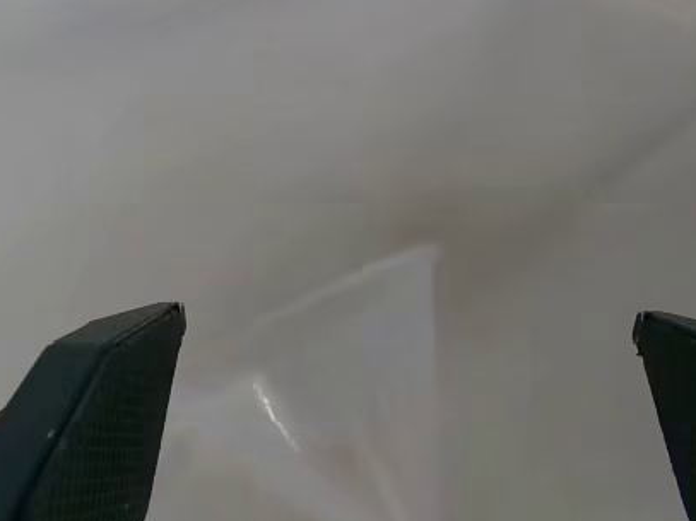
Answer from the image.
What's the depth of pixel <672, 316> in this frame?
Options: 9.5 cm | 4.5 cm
9.5 cm
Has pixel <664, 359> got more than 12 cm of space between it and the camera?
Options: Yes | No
No
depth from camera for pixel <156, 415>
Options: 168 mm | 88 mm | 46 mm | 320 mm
88 mm
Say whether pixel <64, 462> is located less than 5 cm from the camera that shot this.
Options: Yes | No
No
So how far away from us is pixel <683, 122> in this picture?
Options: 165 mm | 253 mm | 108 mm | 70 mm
165 mm
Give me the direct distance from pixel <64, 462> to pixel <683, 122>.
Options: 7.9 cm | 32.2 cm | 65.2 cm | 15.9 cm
15.9 cm
